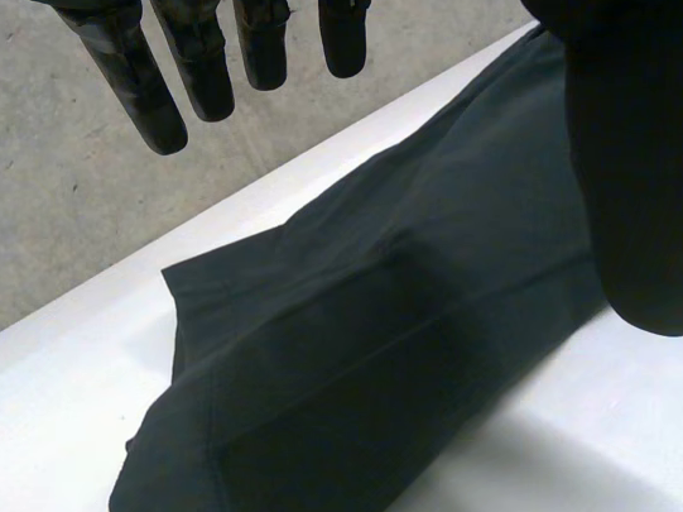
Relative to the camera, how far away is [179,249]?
58.4 cm

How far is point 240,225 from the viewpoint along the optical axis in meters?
0.570

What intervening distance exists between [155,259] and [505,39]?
0.646 meters

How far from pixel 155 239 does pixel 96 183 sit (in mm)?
94

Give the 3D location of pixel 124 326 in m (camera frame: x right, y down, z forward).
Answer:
(-0.209, 0.068, 0.483)

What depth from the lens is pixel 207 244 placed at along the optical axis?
1.853 feet

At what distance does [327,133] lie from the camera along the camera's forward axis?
2.342 feet

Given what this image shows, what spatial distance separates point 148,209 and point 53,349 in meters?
0.208

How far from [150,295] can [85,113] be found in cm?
23.4

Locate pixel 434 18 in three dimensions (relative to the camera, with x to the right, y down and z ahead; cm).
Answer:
(14.3, -36.3, 75.4)

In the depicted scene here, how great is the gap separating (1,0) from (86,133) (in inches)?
5.73

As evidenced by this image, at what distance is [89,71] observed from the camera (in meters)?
0.571

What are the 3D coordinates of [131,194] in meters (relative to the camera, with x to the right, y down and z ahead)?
(-0.257, -0.076, 0.617)

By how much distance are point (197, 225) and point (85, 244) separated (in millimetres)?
133

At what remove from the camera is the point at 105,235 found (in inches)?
24.11

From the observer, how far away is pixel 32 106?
0.554 m

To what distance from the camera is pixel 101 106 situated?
583 mm

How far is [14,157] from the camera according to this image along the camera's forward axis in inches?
21.91
